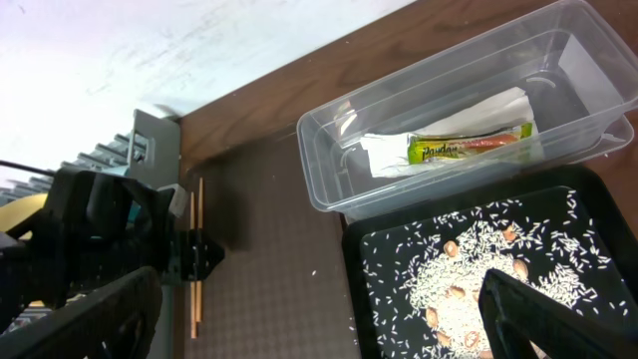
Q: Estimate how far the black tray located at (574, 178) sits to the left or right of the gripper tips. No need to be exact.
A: 11 inches right
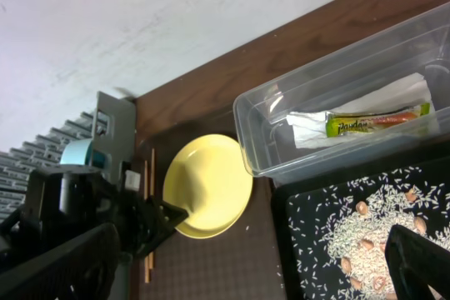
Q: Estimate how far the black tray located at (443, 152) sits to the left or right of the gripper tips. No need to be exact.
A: 10 inches right
